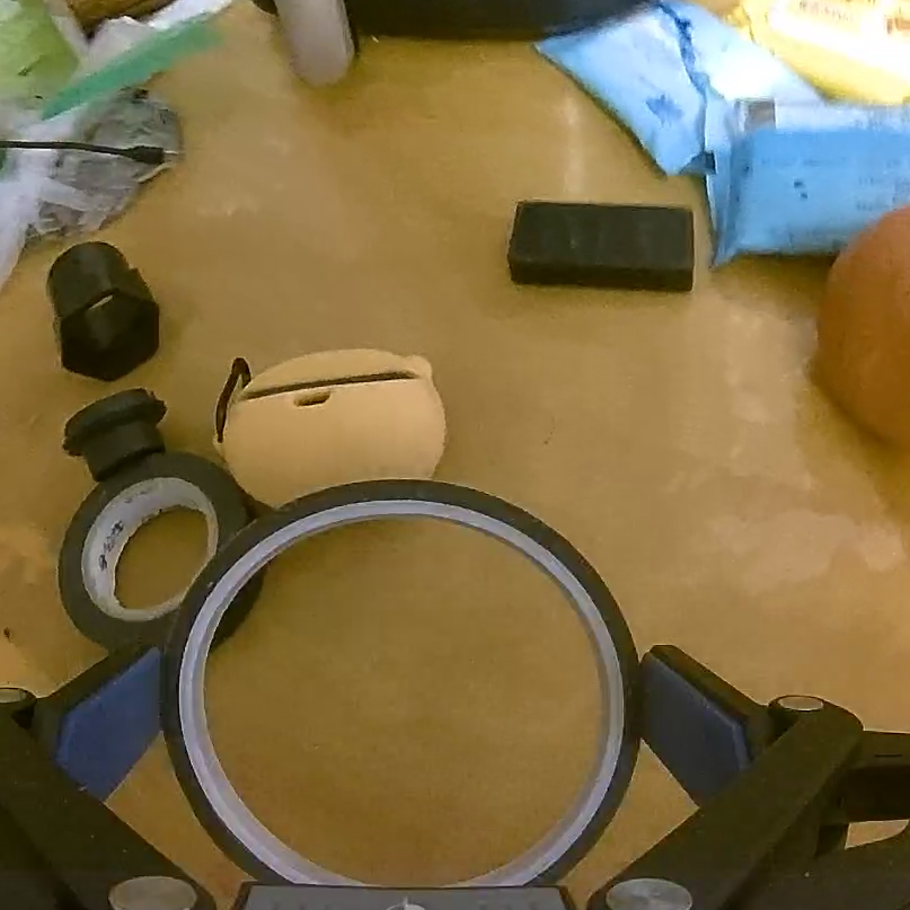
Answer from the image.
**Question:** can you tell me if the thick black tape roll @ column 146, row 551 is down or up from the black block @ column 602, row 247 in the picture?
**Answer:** down

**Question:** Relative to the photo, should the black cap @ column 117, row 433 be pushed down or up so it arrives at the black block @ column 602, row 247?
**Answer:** up

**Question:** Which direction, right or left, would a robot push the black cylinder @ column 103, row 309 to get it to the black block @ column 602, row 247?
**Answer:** right

